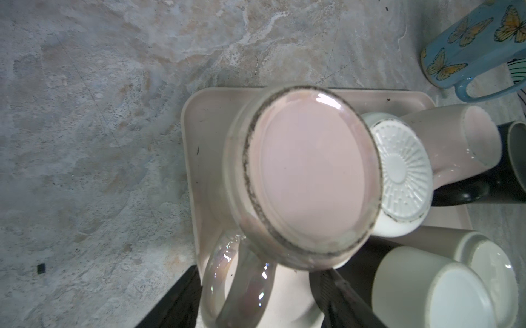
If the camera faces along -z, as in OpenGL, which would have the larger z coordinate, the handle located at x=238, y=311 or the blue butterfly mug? The handle.
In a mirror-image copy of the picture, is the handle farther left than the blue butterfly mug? No.
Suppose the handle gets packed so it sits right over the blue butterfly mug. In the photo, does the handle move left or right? Right.
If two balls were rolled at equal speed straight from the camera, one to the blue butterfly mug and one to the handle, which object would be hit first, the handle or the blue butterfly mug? The handle.
